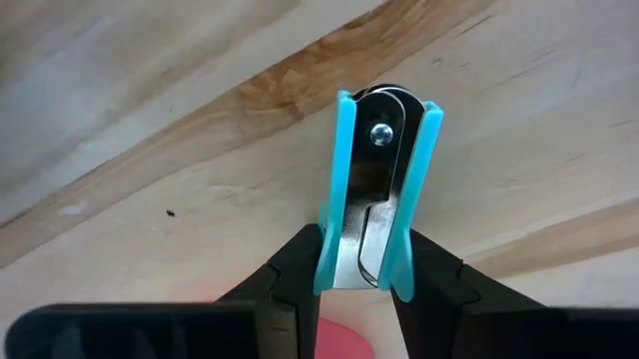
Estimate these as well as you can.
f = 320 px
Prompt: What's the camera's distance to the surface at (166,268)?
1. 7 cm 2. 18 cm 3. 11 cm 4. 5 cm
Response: 3.

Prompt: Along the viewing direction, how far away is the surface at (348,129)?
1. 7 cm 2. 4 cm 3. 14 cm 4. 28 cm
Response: 1.

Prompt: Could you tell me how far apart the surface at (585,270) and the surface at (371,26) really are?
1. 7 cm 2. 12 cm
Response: 2.

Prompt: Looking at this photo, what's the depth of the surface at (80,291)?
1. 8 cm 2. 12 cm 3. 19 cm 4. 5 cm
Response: 2.

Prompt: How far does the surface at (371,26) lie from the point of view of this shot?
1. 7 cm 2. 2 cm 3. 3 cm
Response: 1.

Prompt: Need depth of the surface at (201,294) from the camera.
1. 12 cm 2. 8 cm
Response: 1.

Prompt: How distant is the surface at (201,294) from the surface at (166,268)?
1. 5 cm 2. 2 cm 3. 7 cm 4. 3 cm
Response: 2.

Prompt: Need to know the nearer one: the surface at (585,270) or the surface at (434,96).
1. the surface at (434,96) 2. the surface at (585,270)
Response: 1.

